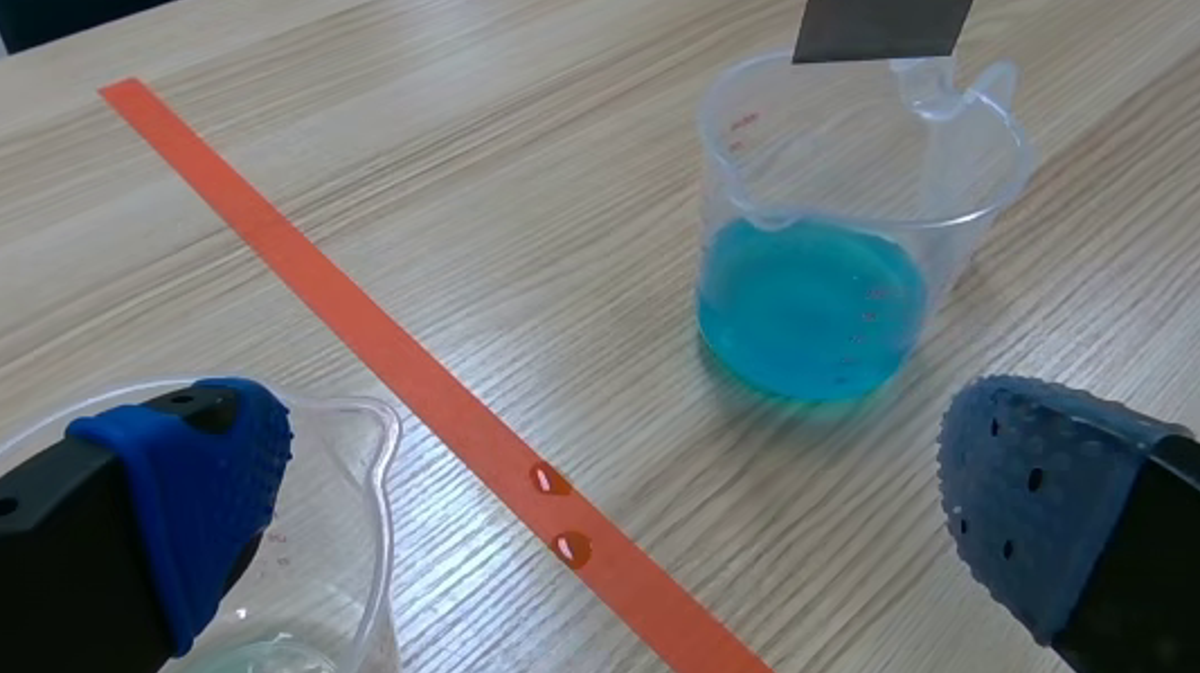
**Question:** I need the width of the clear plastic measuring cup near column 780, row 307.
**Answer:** approx. 8.0 centimetres

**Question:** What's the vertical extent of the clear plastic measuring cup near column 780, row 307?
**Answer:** approx. 8.5 centimetres

